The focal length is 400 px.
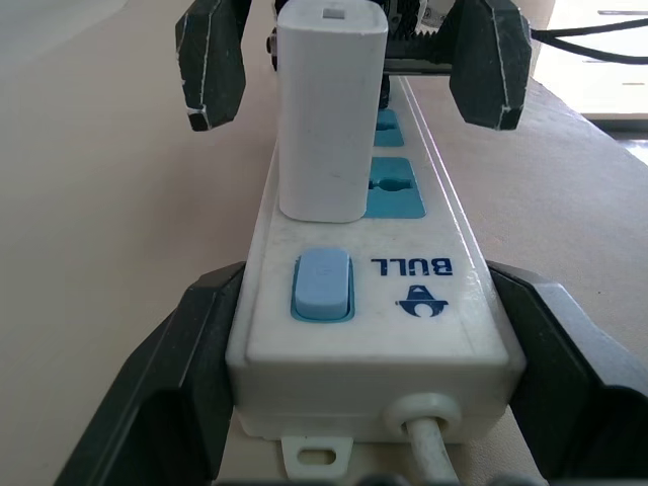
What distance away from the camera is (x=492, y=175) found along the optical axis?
179mm

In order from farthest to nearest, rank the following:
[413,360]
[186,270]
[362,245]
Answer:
[186,270], [362,245], [413,360]

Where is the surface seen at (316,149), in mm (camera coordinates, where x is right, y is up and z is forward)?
(-2, 22, 91)

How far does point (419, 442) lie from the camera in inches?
2.96

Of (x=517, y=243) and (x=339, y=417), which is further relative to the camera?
(x=517, y=243)

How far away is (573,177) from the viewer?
17.8cm

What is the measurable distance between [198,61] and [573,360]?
3.66 inches

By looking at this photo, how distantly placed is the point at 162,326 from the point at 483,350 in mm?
59

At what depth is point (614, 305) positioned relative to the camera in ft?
0.394

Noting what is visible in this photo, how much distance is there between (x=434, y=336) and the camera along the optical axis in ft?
0.250

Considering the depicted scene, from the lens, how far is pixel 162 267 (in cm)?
13.4

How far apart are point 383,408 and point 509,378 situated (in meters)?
0.025

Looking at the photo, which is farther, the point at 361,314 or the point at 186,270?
the point at 186,270

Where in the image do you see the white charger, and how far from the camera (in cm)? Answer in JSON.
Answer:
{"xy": [329, 112], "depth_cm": 8.7}

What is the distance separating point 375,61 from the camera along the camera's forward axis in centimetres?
8.0

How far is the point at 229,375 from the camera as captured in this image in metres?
0.075

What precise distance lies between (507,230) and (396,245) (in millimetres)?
73

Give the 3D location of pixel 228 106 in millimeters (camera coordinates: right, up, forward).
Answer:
(-25, 36, 102)
